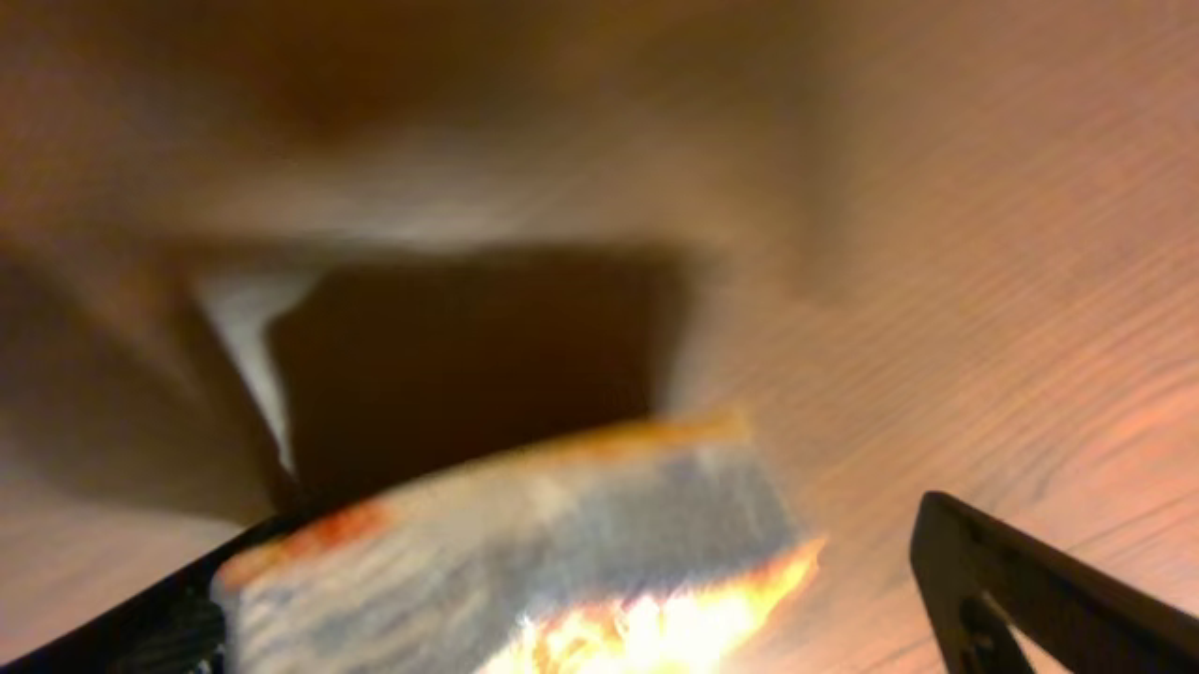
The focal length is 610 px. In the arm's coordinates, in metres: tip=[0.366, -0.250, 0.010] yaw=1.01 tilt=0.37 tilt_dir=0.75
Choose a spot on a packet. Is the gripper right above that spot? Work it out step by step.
Packet: at (544, 543)
Spot straight below the gripper: (592, 556)
Offset right in the picture ≈ -0.006 m
Offset up in the picture ≈ 0.002 m
Picture right, in the arm's axes = (cos(yaw), sin(yaw)) = (cos(1.01), sin(1.01)) = (0.532, 0.847)
Picture up, in the arm's axes = (-sin(yaw), cos(yaw)) = (-0.847, 0.532)
Move = offset right × picture right + offset up × picture up = -0.006 × (0.532, 0.847) + 0.002 × (-0.847, 0.532) = (-0.005, -0.004) m
Goal = tip + move = (0.366, -0.250) + (-0.005, -0.004) = (0.361, -0.254) m
Distance to move = √((-0.005)² + (-0.004)²) = 0.006 m
Lined up (within 0.02 m)? 0.006 < 0.02, so yes
